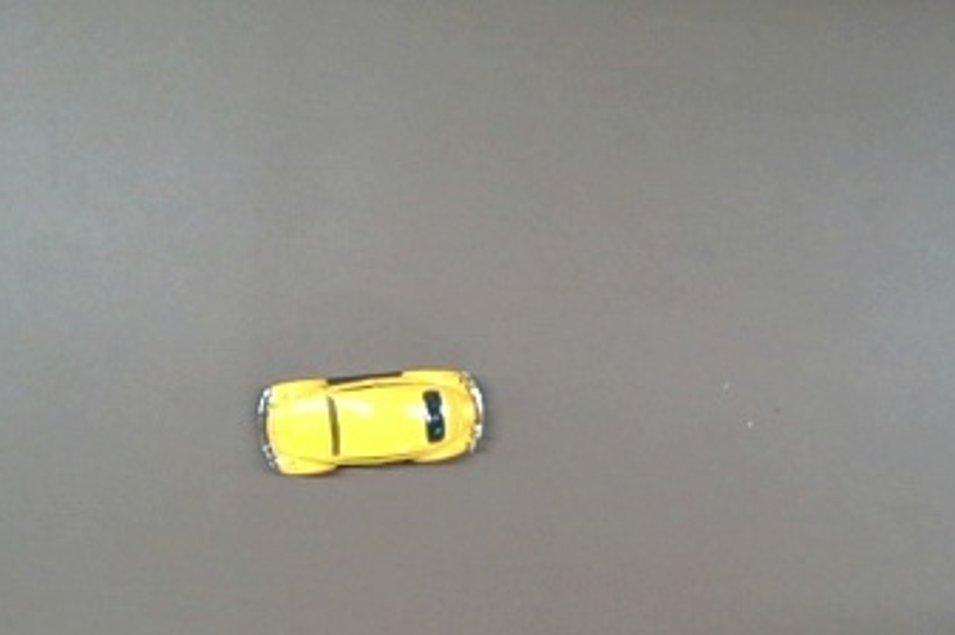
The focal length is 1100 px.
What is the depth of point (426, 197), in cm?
55.7
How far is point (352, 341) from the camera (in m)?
0.565
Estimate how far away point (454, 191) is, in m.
0.557
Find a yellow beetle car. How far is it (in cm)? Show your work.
Pixel: (378, 418)
Opposite edges: (262, 431), (483, 412)
Apparent span = sqrt((483 - 262)^2 + (431 - 412)^2) = 222 px
True span ≈ 11.0 cm
Depth = focal length * true span / apparent span = 1100 * 11.0 / 222 = 54.5 cm
